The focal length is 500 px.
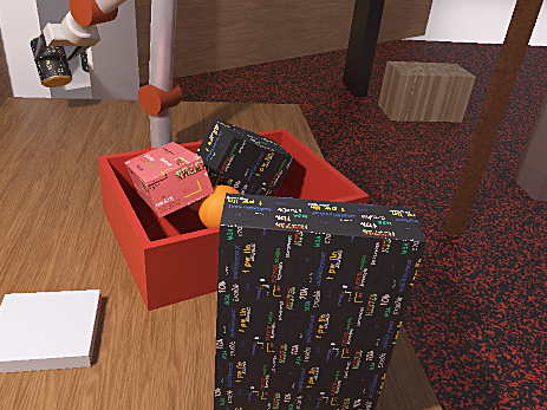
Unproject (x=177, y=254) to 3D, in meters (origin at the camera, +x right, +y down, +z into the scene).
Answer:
(-0.141, 0.073, 0.739)

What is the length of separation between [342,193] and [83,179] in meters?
0.560

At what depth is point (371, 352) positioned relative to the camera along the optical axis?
1.869 feet

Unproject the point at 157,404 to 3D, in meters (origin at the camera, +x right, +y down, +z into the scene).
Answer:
(-0.147, 0.253, 0.635)

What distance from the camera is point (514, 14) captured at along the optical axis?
1.752 m

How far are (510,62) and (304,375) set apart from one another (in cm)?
164.5

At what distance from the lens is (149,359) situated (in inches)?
27.25

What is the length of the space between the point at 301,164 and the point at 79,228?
0.452 metres

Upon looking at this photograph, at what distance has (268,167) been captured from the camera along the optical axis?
3.105 feet

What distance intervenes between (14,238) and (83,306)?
0.844 ft

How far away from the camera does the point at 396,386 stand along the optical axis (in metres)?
0.691

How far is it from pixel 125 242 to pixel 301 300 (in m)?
0.406

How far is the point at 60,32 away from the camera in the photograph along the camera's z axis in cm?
106.9

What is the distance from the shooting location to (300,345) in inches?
22.29

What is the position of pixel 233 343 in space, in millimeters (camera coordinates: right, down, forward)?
(-45, 156, 566)

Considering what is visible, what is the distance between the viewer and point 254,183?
37.43 inches

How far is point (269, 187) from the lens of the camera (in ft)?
3.202
